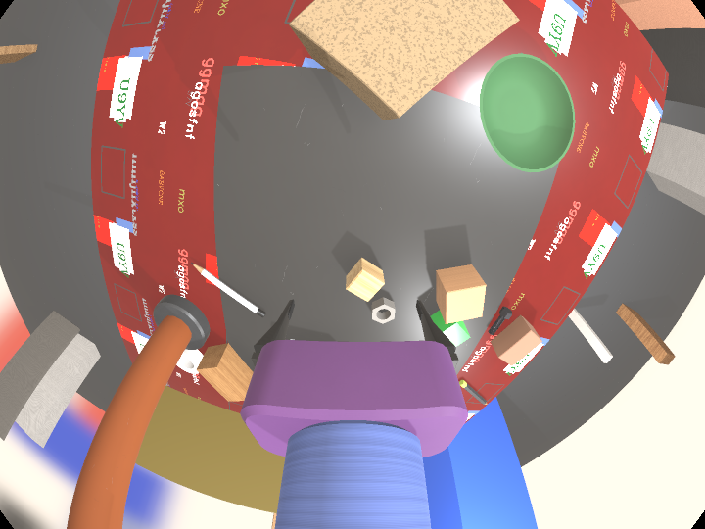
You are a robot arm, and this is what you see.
The pencil at <230, 291> sits 295 millimeters from the camera.
The segment joining the bowl at <527, 113> and the pencil at <230, 291> has a length of 377 millimeters.
Depth comparison of the nut at <385, 314> and the box at <398, 43>: the farther is the nut.
From where the picture was taken, the cube at <364, 279> is about 258 millimeters away.
The bowl at <527, 113> has a depth from the camera of 192 millimeters.
Of the spot at <194, 42> and the block at <451, 329>, nearest the camera position is the spot at <194, 42>.
The range offset of the bolt at <503, 314> beyond the spot at <223, 118> is 98 millimeters.
